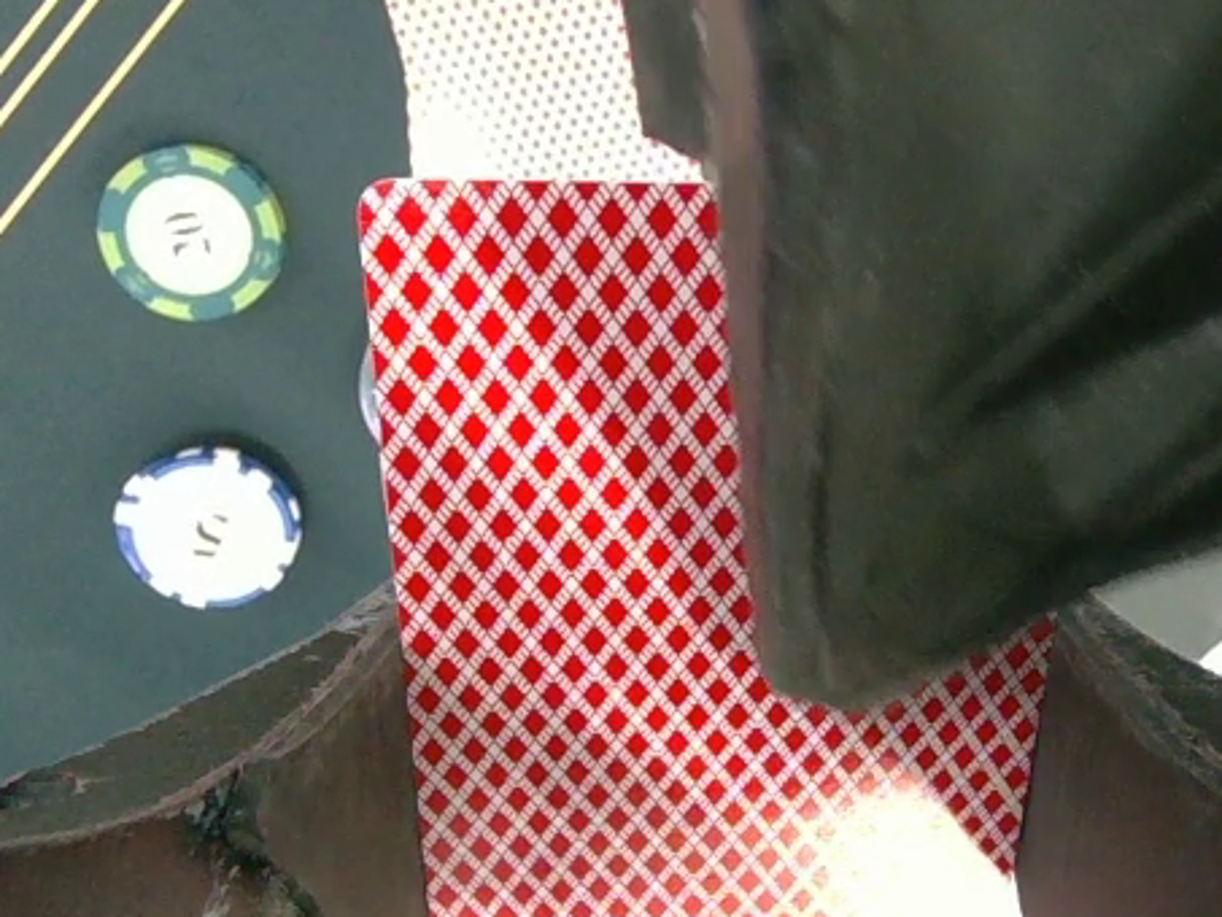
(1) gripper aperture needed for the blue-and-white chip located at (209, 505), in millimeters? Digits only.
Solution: 42
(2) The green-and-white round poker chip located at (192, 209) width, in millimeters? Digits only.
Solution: 40
